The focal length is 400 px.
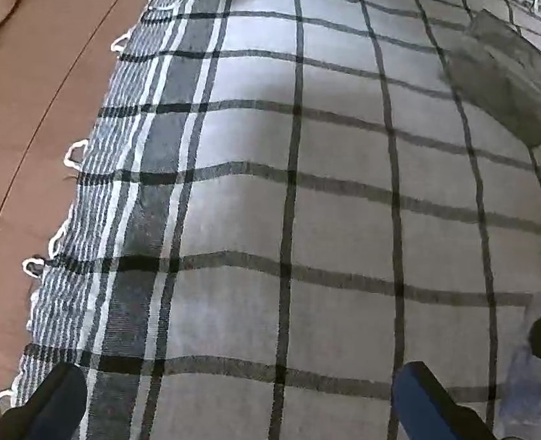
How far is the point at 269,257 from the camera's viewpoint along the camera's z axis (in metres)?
0.200

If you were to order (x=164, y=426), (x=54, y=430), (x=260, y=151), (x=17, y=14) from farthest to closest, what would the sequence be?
(x=17, y=14) > (x=260, y=151) > (x=164, y=426) > (x=54, y=430)

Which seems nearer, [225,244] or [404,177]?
[225,244]

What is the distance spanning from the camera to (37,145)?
23.0cm

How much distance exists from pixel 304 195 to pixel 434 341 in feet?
0.345

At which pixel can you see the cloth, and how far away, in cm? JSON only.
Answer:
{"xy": [276, 206], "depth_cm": 21.3}

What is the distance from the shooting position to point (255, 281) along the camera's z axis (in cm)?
19.4

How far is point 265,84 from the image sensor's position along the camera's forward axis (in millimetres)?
254

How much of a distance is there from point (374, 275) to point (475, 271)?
0.064 metres

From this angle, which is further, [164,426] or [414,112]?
[414,112]

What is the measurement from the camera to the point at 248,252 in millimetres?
201

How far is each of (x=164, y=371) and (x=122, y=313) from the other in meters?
0.037

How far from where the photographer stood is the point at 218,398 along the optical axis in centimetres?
16.8

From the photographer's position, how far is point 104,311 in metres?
0.182

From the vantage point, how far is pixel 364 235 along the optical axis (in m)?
0.209

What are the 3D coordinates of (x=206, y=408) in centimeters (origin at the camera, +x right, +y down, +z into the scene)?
(-2.9, 8.6, 16.5)

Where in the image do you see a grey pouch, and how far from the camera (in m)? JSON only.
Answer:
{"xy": [509, 77], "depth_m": 0.224}

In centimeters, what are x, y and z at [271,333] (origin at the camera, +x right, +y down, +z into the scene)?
(0.1, 5.4, 18.3)

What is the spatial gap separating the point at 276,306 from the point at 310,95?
0.463 feet
